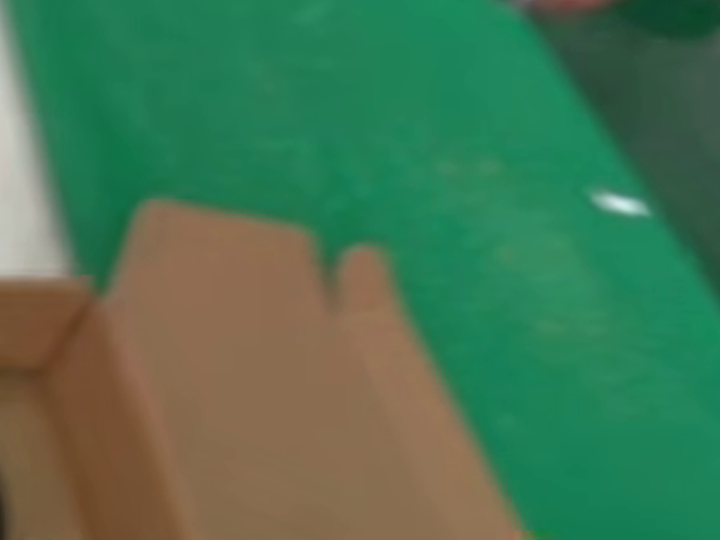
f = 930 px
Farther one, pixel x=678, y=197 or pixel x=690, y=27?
pixel x=690, y=27
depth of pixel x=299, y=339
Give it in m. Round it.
0.5
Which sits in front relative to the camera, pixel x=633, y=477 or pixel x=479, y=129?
pixel x=633, y=477
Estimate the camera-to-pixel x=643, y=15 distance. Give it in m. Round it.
3.8
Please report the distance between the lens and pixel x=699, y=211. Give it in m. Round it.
2.8
